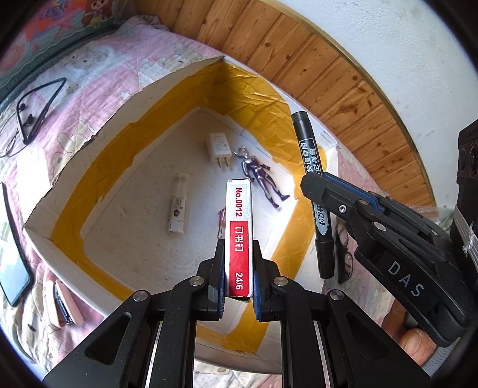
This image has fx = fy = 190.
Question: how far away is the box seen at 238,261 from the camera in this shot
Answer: I'd estimate 9.0 cm.

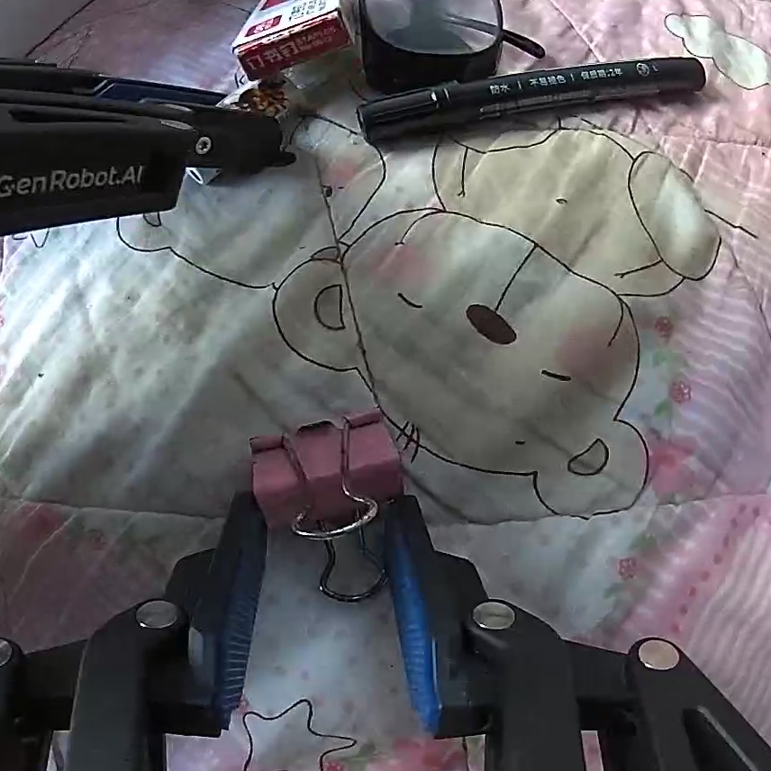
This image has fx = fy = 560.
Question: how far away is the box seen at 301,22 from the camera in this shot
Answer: I'd estimate 15.1 cm.

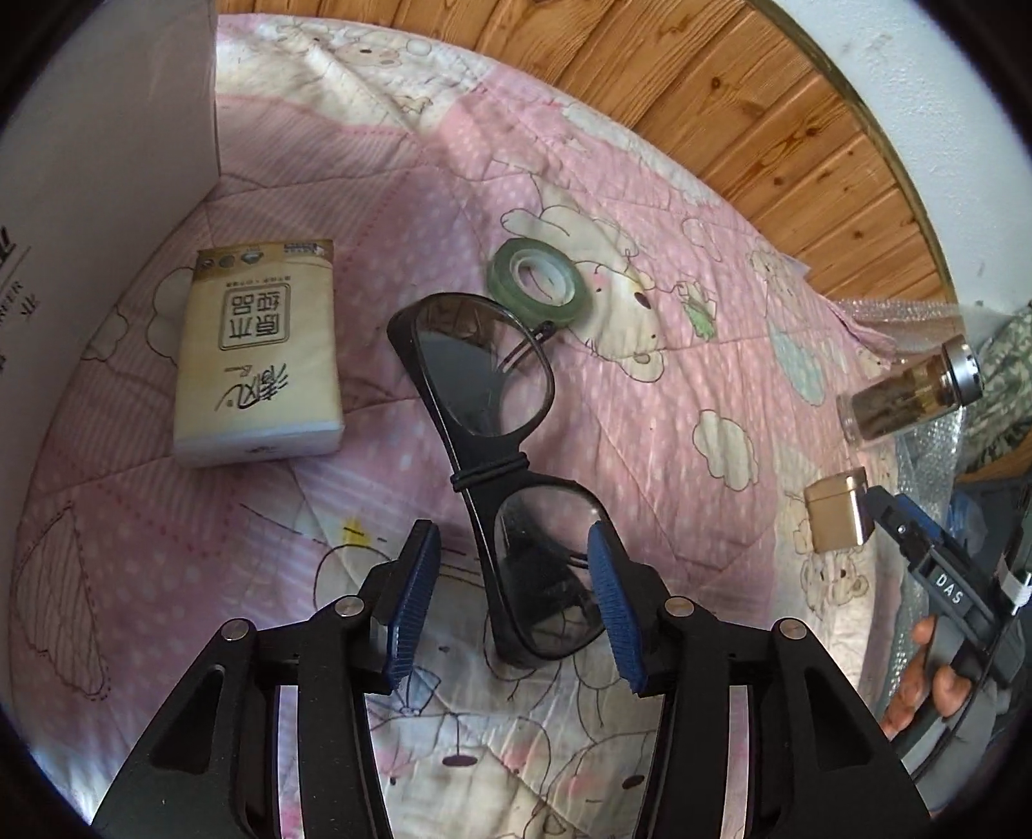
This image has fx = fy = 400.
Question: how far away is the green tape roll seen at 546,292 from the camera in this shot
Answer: I'd estimate 17.9 cm.

